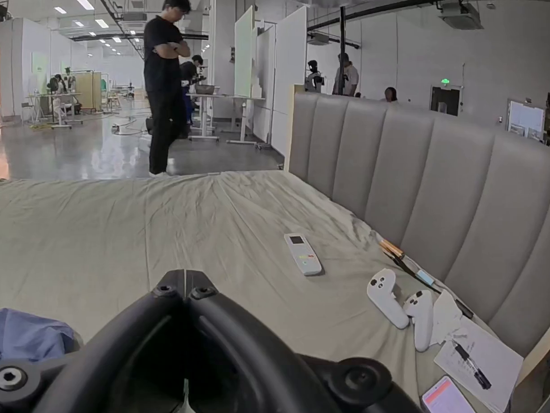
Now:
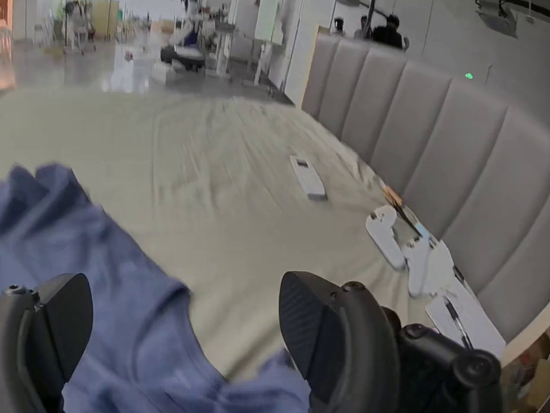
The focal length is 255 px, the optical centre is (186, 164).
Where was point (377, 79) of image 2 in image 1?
[360, 133]
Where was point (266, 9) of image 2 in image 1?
[241, 66]
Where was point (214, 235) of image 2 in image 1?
hidden
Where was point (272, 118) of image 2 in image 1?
[261, 189]
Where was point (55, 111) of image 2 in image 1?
[45, 209]
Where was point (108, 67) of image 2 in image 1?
[96, 141]
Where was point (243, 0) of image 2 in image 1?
[219, 59]
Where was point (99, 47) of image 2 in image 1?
[86, 121]
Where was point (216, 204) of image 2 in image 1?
hidden
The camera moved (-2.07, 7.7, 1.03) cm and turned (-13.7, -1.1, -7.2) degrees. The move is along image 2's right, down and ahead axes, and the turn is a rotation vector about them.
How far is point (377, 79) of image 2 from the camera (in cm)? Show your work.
Match in image 1: (360, 133)
Lens distortion: too large to triangulate
Estimated depth ≈ 57.8 cm
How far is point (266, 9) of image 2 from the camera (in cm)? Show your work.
Match in image 1: (241, 66)
Lens distortion: too large to triangulate
Estimated depth ≈ 349.5 cm
